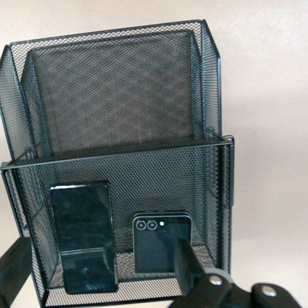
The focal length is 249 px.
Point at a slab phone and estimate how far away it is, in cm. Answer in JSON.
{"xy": [83, 236], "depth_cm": 31.6}
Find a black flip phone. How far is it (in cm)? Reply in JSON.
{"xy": [160, 243], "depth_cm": 30.3}
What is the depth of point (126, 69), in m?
0.381
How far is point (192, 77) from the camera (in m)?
0.381
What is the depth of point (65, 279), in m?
0.329
